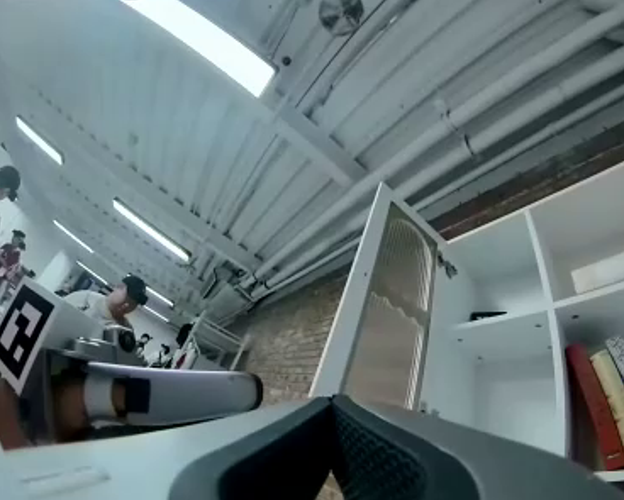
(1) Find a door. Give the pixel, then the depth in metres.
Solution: (x=377, y=307), 0.51m
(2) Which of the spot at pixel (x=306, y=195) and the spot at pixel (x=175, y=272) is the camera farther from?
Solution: the spot at pixel (x=175, y=272)
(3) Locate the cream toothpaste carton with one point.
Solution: I don't see the cream toothpaste carton anywhere in the frame.
